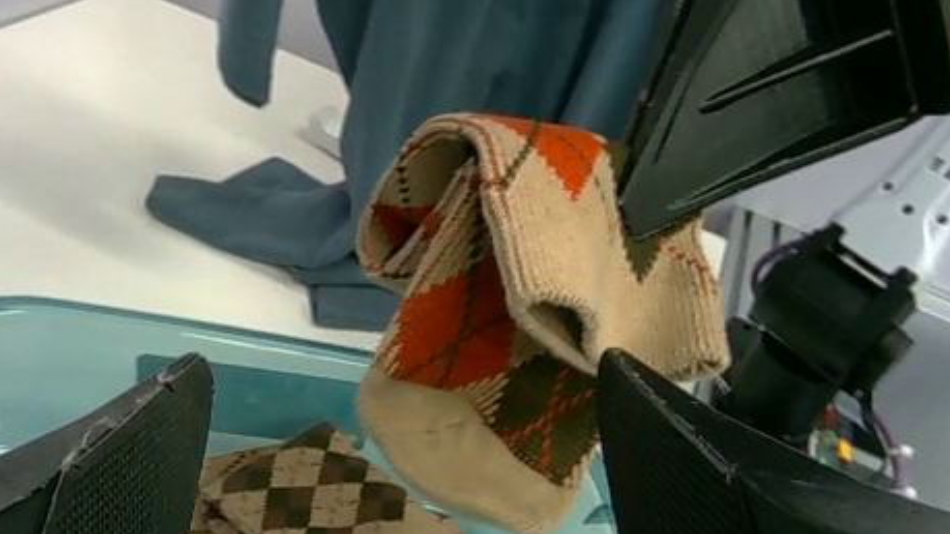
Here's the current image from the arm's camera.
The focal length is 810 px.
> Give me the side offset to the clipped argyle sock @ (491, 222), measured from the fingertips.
1.9 centimetres to the right
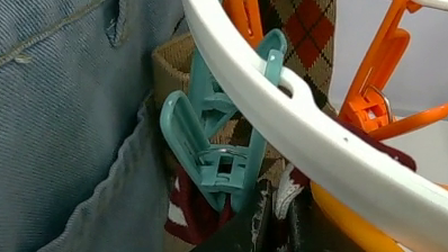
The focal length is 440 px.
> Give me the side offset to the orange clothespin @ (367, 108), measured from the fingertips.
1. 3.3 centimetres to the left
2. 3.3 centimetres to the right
2.
